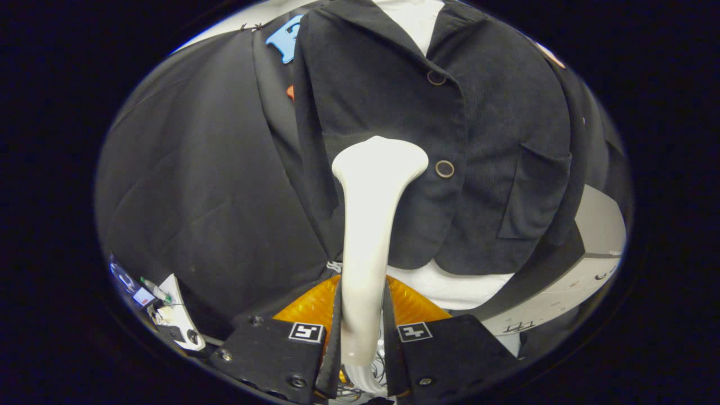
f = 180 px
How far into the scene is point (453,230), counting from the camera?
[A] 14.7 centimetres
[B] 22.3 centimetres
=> B
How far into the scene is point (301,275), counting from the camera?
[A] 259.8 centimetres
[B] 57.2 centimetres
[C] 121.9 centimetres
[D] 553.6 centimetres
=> C
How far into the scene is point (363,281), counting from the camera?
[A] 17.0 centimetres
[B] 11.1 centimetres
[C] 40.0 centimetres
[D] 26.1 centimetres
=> B
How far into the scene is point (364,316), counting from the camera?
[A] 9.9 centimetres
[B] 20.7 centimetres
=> A
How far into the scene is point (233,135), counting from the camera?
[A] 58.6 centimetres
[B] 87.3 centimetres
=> A
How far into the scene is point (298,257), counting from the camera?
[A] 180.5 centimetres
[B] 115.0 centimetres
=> B
